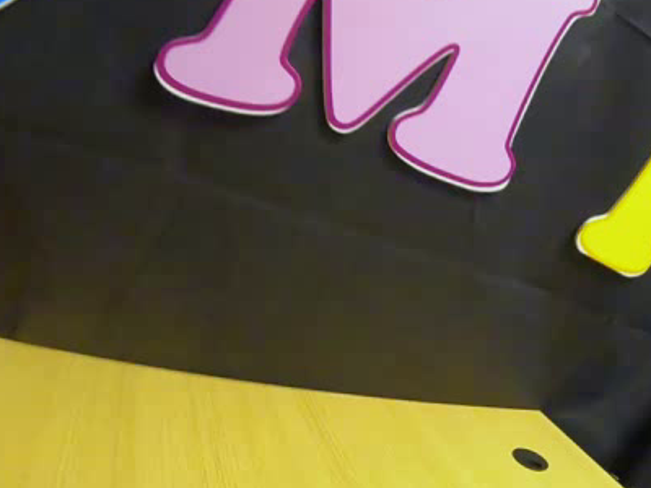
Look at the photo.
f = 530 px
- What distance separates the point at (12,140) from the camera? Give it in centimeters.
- 39.9 cm
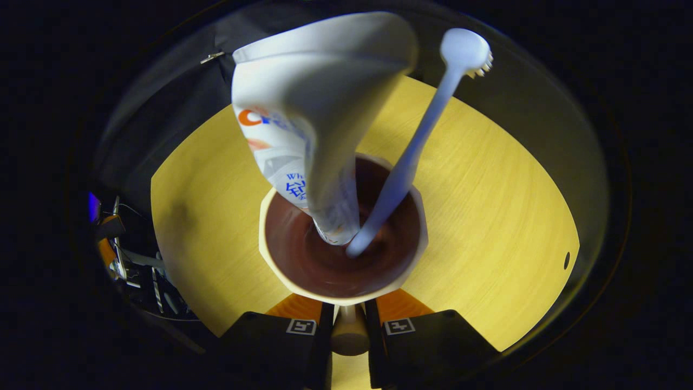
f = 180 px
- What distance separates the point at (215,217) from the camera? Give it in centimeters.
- 20.9 cm
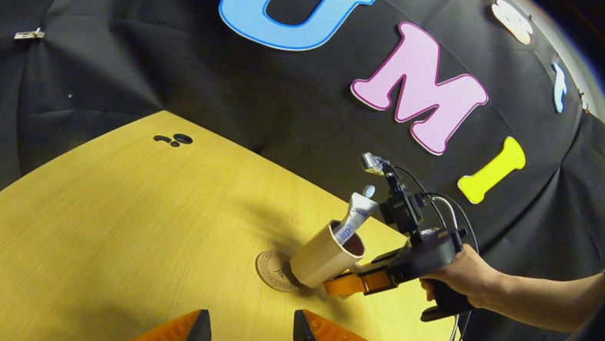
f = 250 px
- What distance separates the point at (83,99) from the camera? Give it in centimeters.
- 49.6 cm
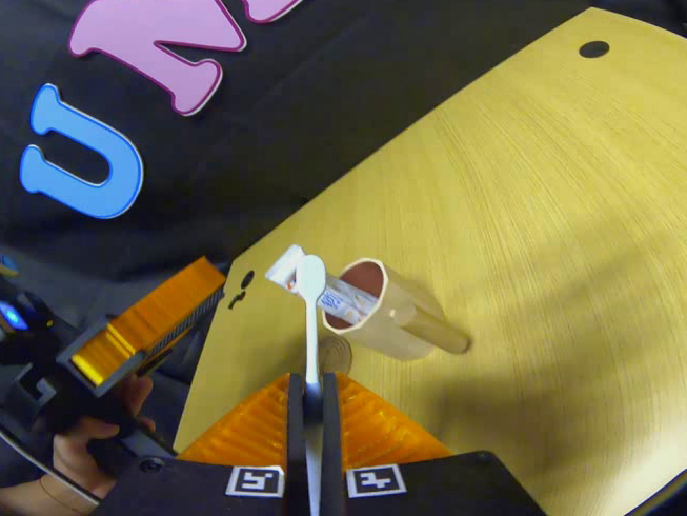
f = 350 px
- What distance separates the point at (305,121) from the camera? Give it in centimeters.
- 53.7 cm
